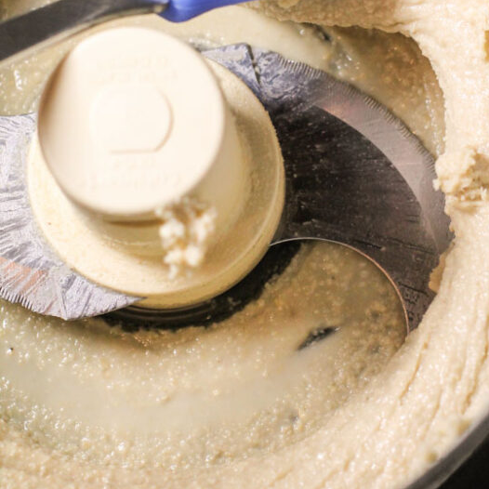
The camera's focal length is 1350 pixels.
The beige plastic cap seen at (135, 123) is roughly fifty millimetres across.
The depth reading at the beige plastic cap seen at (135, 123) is three hundred twenty-nine millimetres.
